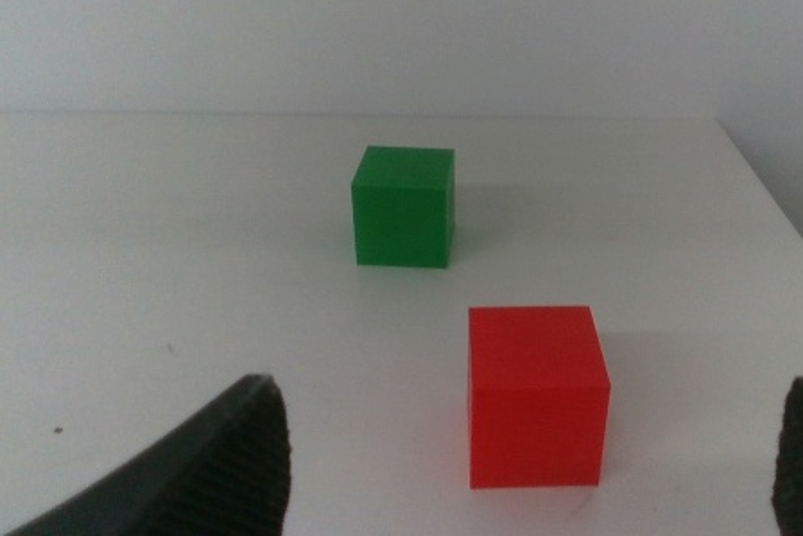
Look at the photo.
width of the green cube near (404, 205) - 5 cm
the red cube near (536, 397) grip opening - 5 cm
estimated depth of the red cube near (536, 397) - 29 cm
depth at the green cube near (404, 205) - 43 cm
